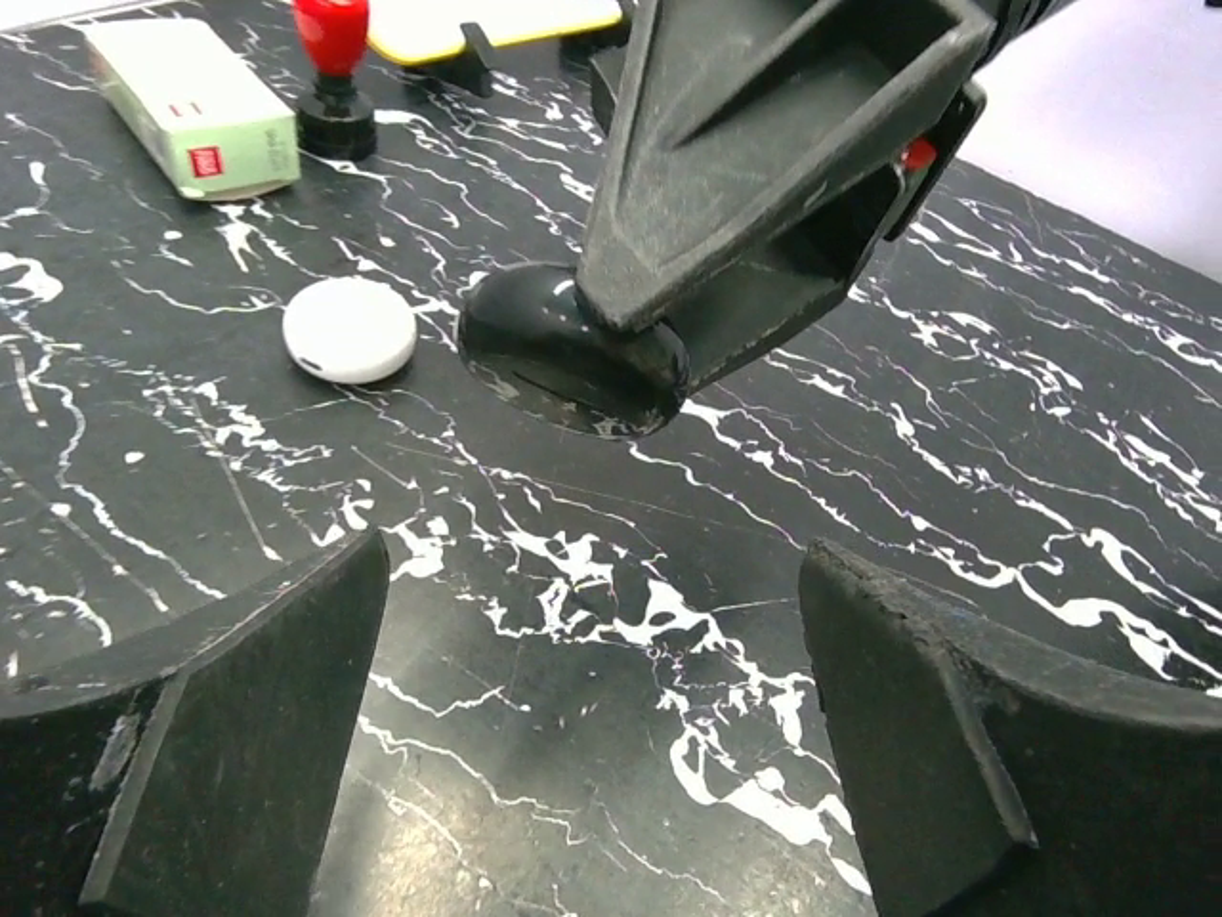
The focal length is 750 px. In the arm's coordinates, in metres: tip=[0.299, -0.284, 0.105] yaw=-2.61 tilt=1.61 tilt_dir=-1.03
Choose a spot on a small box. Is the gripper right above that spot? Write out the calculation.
Small box: at (218, 132)
Where the gripper would land: (520, 740)
Gap right in the image ≈ -0.155 m
Gap up in the image ≈ 0.233 m
Image right, in the arm's axes = (cos(yaw), sin(yaw)) = (cos(-2.61), sin(-2.61)) = (-0.862, -0.507)
Image up, in the arm's axes = (-sin(yaw), cos(yaw)) = (0.507, -0.862)
Move = gap right × image right + gap up × image up = -0.155 × (-0.862, -0.507) + 0.233 × (0.507, -0.862) = (0.252, -0.122) m
Goal = tip + move = (0.299, -0.284) + (0.252, -0.122) = (0.551, -0.406) m
Distance to move = √(0.252² + (-0.122)²) = 0.280 m
Lined up (within 0.02 m)? 0.280 ≥ 0.02, so no
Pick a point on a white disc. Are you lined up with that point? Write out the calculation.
White disc: at (350, 329)
Where the gripper would land: (520, 740)
Gap right in the image ≈ -0.080 m
Gap up in the image ≈ 0.144 m
Image right, in the arm's axes = (cos(yaw), sin(yaw)) = (cos(-2.61), sin(-2.61)) = (-0.862, -0.507)
Image up, in the arm's axes = (-sin(yaw), cos(yaw)) = (0.507, -0.862)
Move = gap right × image right + gap up × image up = -0.080 × (-0.862, -0.507) + 0.144 × (0.507, -0.862) = (0.142, -0.084) m
Goal = tip + move = (0.299, -0.284) + (0.142, -0.084) = (0.441, -0.368) m
Distance to move = √(0.142² + (-0.084)²) = 0.165 m
Lined up (within 0.02 m)? 0.165 ≥ 0.02, so no
